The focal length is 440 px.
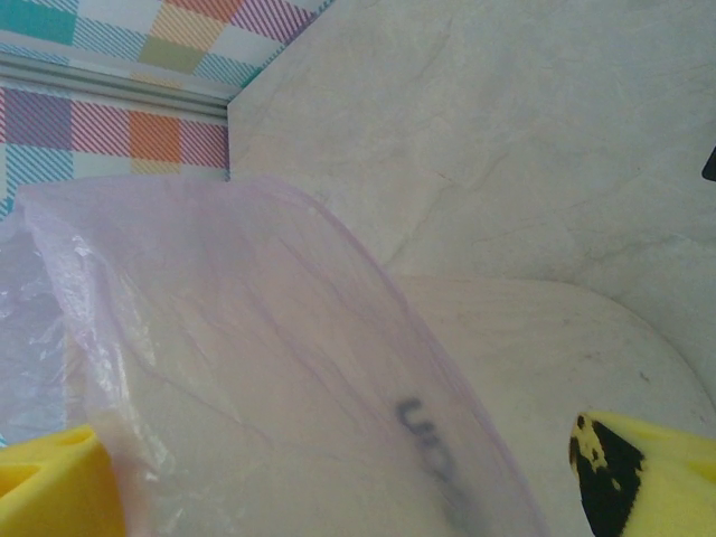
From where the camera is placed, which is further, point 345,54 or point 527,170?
point 345,54

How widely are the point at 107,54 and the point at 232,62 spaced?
187 millimetres

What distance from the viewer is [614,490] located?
3.08 inches

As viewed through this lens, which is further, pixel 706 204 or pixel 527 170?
pixel 527 170

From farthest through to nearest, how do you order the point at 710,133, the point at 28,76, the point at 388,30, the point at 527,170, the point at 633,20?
1. the point at 28,76
2. the point at 388,30
3. the point at 527,170
4. the point at 633,20
5. the point at 710,133

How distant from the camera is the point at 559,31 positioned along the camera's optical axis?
1.041 feet

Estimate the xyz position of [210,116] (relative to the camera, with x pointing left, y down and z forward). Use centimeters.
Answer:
(28.1, -30.3, 86.6)

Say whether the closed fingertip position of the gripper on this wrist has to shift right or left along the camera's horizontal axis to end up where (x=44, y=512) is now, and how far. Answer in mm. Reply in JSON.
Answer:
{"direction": "left", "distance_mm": 46}

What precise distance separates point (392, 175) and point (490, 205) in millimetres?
130

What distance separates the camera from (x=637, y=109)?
0.913 feet

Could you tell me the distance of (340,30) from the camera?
1.752ft

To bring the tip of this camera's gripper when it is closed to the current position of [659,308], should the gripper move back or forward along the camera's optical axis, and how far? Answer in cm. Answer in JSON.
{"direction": "forward", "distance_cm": 17.8}

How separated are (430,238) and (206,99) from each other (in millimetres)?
623

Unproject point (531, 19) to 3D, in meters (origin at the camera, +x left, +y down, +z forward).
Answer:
(-0.137, -0.192, 0.334)

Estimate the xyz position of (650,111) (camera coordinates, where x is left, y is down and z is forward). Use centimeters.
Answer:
(-18.7, -9.9, 27.3)

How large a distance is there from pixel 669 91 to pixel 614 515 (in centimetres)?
28.1

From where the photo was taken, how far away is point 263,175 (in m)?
0.71

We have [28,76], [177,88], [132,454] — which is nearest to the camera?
[132,454]

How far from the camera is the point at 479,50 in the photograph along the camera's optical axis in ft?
1.22

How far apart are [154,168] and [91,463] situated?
827 millimetres

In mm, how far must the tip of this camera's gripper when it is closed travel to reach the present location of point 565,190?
287

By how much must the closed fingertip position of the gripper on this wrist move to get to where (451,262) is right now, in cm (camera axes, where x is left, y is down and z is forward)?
(-8.9, -4.2, 31.1)

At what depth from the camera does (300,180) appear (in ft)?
2.02

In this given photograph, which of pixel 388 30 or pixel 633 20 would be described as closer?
pixel 633 20

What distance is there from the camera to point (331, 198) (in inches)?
21.86

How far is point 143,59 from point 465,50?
0.56m

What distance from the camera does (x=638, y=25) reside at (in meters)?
0.28
